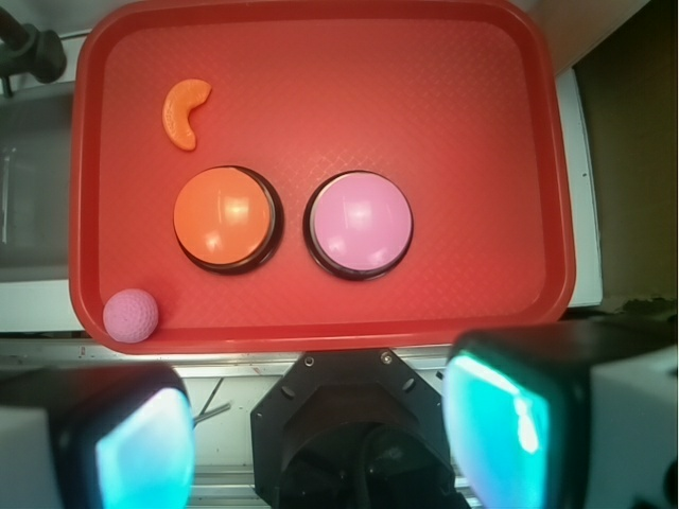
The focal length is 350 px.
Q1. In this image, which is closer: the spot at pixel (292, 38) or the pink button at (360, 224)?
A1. the pink button at (360, 224)

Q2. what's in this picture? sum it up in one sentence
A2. a robot gripper is over the edge of a red tray holding an orange dome button, a pink dome button, a small pink ball and a curved orange piece.

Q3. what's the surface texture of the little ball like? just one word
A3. dimpled

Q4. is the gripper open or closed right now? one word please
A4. open

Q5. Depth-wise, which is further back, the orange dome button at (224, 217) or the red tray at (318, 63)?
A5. the red tray

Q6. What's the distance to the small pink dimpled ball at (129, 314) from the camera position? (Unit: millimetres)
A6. roughly 249 mm

